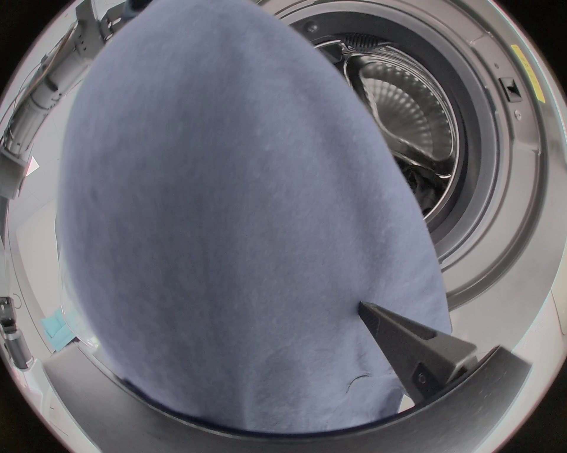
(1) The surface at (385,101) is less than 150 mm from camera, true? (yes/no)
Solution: No.
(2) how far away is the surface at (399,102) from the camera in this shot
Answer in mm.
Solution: 239 mm.
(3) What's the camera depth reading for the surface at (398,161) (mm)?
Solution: 296 mm.
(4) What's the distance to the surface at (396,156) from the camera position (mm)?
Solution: 295 mm.
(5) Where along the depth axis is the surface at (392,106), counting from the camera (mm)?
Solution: 252 mm.
